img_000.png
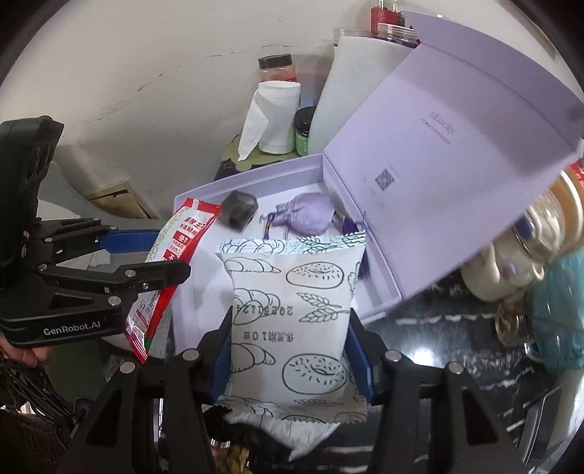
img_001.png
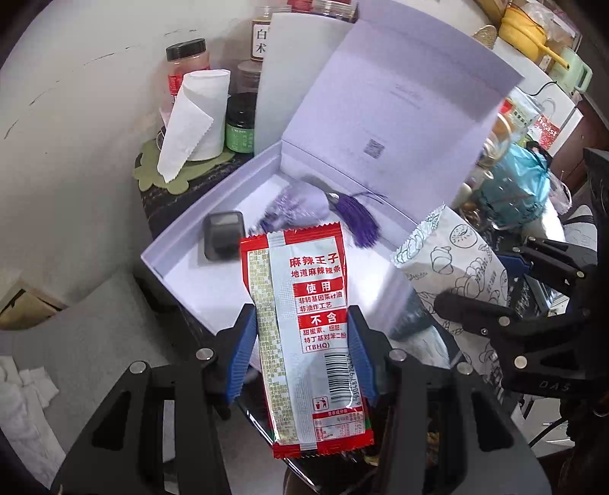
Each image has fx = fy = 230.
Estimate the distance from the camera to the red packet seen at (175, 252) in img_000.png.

15.3 cm

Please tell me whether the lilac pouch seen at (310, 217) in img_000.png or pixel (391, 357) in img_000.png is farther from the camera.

the lilac pouch seen at (310, 217) in img_000.png

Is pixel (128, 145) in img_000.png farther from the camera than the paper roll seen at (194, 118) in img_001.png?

yes

